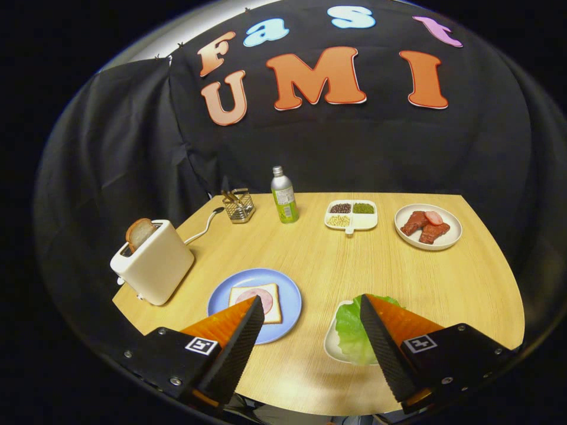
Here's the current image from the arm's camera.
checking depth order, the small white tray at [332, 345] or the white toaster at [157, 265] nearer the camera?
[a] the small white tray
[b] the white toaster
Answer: a
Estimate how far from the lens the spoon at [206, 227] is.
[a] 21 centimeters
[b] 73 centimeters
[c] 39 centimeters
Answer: b
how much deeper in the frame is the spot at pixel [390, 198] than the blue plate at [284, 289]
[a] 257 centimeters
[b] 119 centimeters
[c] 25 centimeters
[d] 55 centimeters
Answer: c
